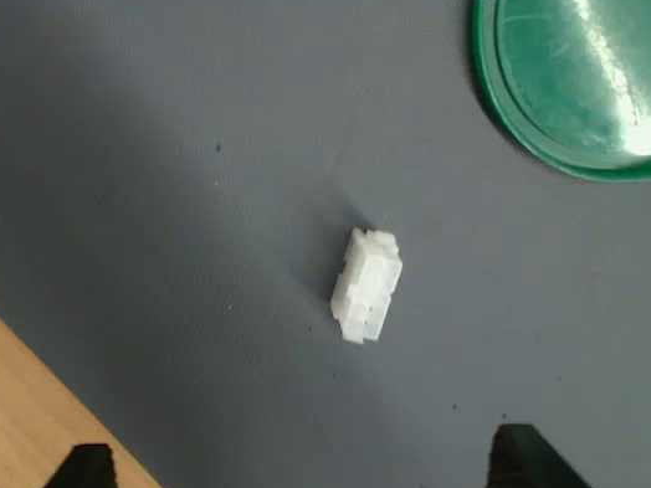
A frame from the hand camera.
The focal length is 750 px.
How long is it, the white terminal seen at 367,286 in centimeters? About 3cm.
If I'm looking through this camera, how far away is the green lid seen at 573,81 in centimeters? About 20cm.
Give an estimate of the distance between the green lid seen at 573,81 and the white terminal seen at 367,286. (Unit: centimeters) About 7cm.
